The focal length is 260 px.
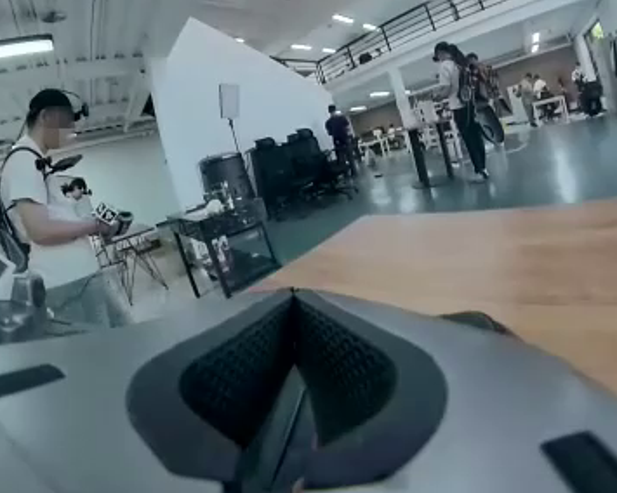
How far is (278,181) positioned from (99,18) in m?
2.98

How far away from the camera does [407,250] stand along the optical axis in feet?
2.47

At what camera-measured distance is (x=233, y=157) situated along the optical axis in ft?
10.52

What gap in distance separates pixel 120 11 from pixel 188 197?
2.23m

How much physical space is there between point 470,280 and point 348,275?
1.013 ft

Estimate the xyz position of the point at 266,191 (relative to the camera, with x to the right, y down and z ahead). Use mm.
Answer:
(-591, -758, 3622)

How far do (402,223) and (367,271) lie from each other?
1.106ft

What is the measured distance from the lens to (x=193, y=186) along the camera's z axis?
121.15 inches

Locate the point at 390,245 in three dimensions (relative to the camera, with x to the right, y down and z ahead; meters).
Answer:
(0.256, 0.003, 0.826)

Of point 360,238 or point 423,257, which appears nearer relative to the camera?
point 423,257

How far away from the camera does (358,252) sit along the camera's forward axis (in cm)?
84.5

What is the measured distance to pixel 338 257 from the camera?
0.85 metres

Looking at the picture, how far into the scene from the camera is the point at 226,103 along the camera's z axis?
2587 millimetres

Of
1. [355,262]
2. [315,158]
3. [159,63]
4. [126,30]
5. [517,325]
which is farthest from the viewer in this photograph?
[315,158]

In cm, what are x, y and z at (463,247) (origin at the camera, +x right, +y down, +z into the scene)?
(40.9, 2.0, 66.2)

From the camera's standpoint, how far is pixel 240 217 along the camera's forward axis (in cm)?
177.7

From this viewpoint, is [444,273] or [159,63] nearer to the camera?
[444,273]

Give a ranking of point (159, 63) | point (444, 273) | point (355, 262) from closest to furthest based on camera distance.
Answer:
point (444, 273), point (355, 262), point (159, 63)

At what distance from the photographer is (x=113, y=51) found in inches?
81.42

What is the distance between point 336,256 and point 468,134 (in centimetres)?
247.7

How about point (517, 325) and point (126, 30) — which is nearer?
point (517, 325)

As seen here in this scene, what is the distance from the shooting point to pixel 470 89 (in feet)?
6.93

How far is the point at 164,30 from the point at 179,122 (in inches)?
46.95
